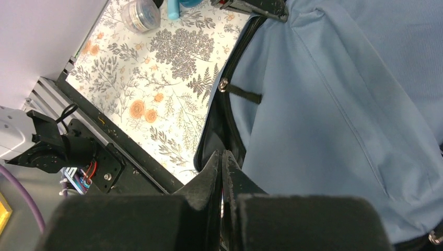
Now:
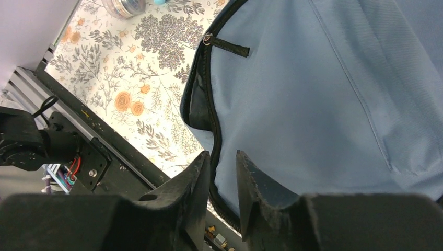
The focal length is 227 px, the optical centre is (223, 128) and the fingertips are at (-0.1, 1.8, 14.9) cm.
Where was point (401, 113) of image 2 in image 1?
[392, 144]
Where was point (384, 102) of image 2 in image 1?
[375, 133]
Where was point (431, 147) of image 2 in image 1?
[422, 178]
